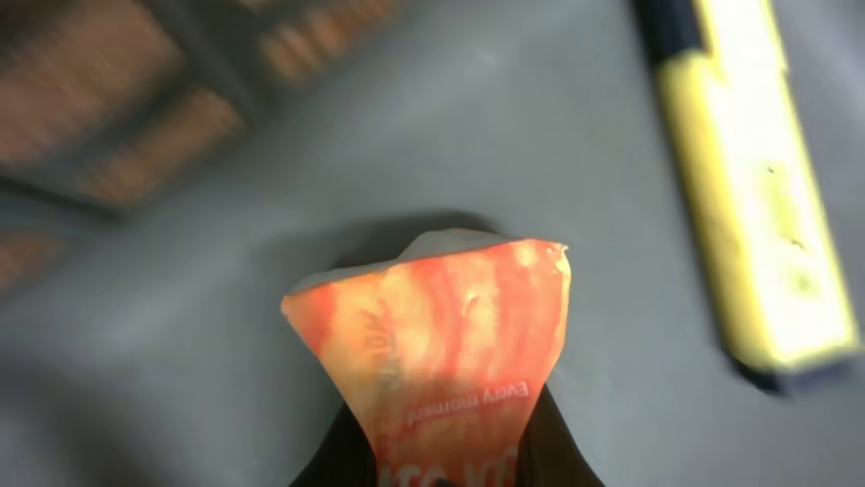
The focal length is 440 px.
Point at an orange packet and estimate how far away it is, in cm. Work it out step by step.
Position in the image: (430, 332)
Edge pixels: (318, 358), (557, 358)
Size in pixels = 557 - 318 = 239 px
Real size: about 3.8 cm
Distance from the camera = focal length * real size / size in pixels = 440 * 3.8 / 239 = 7.0 cm
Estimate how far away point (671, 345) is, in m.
0.110
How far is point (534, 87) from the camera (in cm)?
10.9
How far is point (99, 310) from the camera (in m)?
0.091
